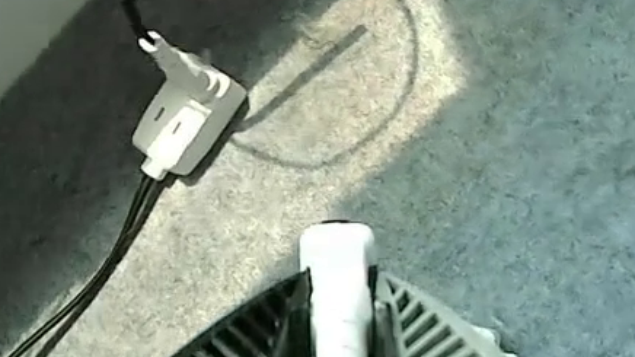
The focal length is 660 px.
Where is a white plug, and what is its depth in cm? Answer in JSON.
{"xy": [338, 261], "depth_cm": 13.6}
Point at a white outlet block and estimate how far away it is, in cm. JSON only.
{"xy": [184, 117], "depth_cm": 32.5}
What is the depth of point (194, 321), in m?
0.31
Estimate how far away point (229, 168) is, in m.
0.32
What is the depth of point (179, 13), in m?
0.35
